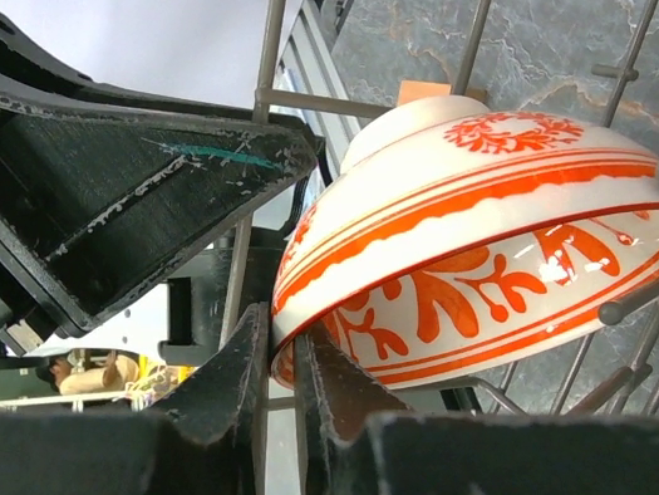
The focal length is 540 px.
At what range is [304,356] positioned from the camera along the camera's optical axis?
4.09 inches

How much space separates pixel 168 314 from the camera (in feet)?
1.03

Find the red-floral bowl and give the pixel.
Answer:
(512,239)

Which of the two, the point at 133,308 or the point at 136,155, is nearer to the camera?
the point at 136,155

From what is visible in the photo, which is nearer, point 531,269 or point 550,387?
point 531,269

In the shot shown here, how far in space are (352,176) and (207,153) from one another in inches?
1.96

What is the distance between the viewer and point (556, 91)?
26.8cm

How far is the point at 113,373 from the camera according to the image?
345.2cm

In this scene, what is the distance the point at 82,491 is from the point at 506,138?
10.2 centimetres

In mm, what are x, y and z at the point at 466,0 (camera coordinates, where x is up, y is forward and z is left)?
(144, 324, -79)

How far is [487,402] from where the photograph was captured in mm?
307

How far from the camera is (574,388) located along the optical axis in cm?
25.6

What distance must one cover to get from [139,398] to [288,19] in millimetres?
2947

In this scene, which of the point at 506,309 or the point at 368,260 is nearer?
the point at 368,260

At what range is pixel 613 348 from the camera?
0.785 feet

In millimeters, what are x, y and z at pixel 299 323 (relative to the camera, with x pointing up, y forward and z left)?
(-16, 113, 6)

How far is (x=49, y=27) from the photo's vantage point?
1.573 ft

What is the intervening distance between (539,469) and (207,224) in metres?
0.14
